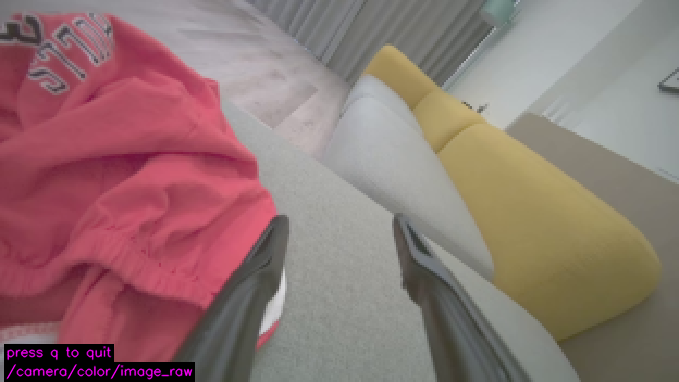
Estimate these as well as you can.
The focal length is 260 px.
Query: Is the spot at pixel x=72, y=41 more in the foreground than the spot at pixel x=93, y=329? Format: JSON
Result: {"answer": false}
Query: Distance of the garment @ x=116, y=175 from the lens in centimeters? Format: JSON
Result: {"answer_cm": 13.4}
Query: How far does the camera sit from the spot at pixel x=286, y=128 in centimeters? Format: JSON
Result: {"answer_cm": 133.5}
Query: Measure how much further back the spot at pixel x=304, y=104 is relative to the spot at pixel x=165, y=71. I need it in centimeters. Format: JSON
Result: {"answer_cm": 158.1}
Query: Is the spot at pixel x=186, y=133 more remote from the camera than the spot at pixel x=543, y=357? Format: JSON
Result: {"answer": false}
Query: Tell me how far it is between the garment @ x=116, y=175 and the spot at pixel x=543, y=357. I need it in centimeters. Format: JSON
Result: {"answer_cm": 65.0}
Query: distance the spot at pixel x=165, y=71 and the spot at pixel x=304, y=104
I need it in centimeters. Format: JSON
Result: {"answer_cm": 168.6}
